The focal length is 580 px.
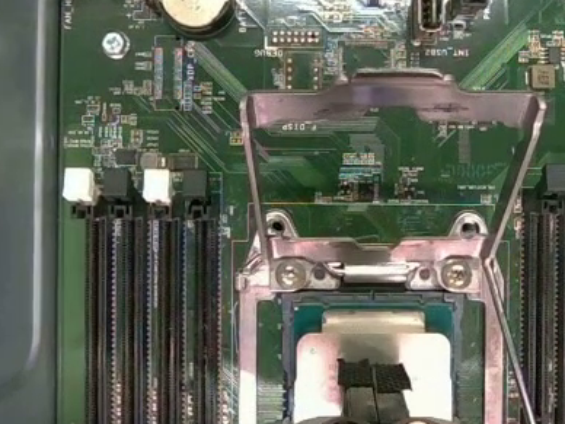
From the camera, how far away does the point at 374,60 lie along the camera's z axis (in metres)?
0.164

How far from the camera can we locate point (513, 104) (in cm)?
11.1

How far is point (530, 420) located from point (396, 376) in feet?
0.157

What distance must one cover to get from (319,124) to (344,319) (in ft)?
0.183

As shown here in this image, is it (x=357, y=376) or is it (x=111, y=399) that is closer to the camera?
(x=357, y=376)

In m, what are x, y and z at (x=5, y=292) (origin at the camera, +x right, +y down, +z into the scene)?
(-0.070, 0.020, 0.155)

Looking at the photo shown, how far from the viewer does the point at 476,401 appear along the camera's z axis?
0.166m

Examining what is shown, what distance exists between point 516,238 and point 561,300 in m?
0.022

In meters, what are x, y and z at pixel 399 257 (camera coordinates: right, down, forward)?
(0.033, 0.013, 0.163)

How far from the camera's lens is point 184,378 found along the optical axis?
0.568 feet

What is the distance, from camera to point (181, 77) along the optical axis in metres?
0.169

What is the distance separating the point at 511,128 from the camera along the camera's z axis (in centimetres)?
16.2

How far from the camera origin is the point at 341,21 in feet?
0.538

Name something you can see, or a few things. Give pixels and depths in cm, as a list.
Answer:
- motherboard socket (370, 273): 16.3 cm
- cpu (316, 356): 16.3 cm

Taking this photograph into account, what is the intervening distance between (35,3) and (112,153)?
0.046 meters

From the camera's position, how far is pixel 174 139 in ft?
0.559
